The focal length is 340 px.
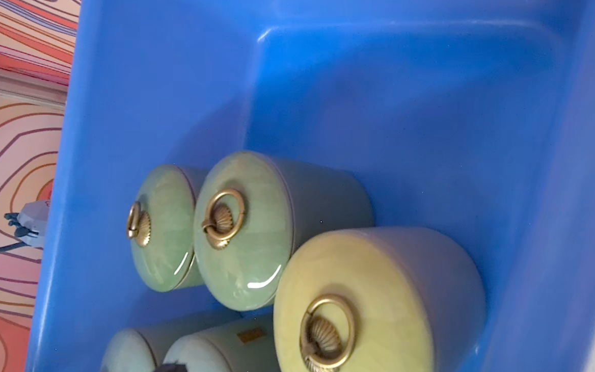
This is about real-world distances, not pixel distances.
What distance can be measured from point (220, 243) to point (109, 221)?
4.72 inches

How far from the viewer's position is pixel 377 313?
0.115 meters

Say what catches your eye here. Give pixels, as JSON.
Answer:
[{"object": "wall", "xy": [542, 256]}]

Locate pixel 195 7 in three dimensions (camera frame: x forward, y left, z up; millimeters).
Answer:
(245, 66, 111)

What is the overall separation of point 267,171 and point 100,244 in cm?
14.8

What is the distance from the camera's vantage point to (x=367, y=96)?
0.692 feet

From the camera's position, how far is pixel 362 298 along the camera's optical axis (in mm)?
118

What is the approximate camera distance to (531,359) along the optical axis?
0.068 metres

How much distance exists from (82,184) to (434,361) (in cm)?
23.0

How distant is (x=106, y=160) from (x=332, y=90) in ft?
0.498

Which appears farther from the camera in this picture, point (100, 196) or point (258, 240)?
point (100, 196)

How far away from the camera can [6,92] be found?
0.695 meters

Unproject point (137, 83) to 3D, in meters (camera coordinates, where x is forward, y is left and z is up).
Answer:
(0.243, 0.101, 0.062)

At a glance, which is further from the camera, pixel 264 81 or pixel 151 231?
pixel 264 81

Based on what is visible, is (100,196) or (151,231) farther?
(100,196)

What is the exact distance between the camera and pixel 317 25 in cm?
23.8

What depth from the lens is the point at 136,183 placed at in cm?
25.4

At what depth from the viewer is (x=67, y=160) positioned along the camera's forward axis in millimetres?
238
